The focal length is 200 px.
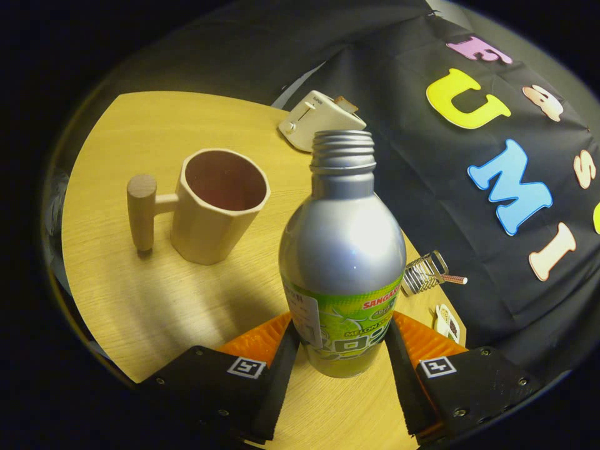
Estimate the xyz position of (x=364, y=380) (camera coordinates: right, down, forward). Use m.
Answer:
(0.072, 0.245, 0.192)

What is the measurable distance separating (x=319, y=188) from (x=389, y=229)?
0.036 metres

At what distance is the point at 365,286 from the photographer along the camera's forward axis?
7.5 cm

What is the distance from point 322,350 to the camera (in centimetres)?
10.2

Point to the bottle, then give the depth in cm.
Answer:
[343,250], 7.5 cm

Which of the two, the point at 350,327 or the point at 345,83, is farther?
the point at 345,83

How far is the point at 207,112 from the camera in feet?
1.469

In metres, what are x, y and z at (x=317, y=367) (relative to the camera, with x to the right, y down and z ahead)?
(0.006, 0.126, 0.123)

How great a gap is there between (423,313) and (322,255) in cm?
44.3

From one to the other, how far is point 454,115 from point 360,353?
34.04 inches

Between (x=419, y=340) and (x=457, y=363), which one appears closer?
(x=457, y=363)

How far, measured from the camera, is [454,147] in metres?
0.531

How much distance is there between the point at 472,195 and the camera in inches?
20.49

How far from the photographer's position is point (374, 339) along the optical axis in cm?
9.7

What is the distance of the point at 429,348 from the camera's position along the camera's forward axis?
0.071 m

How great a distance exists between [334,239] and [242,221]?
116mm

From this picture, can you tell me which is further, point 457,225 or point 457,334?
point 457,225

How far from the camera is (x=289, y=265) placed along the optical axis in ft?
0.286
